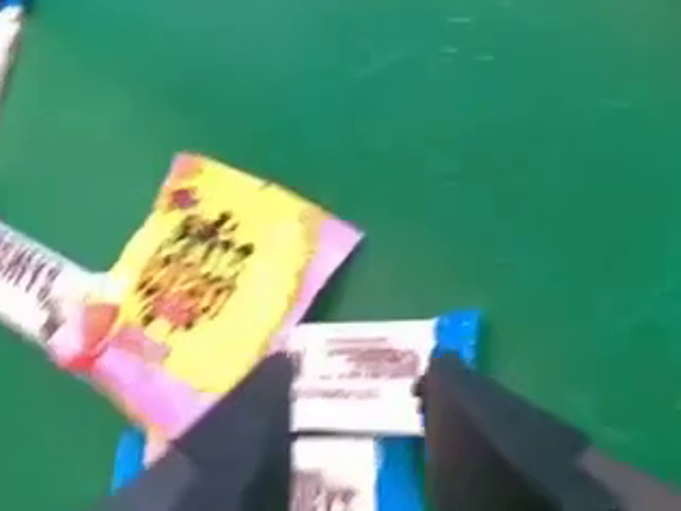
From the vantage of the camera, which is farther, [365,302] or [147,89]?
[147,89]

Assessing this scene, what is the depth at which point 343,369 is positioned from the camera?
18.8 cm

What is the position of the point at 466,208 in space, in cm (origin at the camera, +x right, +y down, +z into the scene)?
(3.5, -1.3, 19.8)

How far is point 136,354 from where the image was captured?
21.1cm

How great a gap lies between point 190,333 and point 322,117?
80mm

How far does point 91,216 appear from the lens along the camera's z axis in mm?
246

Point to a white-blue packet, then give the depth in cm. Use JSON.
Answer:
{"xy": [356, 374], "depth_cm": 18.7}

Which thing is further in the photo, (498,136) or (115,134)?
(115,134)

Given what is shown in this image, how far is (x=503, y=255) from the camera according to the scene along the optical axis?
19.1 cm

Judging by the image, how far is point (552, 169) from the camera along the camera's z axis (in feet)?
0.63

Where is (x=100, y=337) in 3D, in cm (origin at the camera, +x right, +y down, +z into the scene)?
(-7.8, 2.6, 22.0)

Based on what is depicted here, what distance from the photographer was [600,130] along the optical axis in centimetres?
19.1

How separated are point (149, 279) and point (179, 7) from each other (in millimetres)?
108

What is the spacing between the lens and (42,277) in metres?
0.24

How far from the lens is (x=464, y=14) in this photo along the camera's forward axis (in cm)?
21.6

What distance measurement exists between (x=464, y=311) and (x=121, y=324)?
10.7 cm

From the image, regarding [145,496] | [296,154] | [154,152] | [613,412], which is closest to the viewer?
[145,496]

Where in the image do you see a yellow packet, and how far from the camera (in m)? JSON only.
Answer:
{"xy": [214, 274], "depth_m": 0.212}

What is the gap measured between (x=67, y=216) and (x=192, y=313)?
76mm
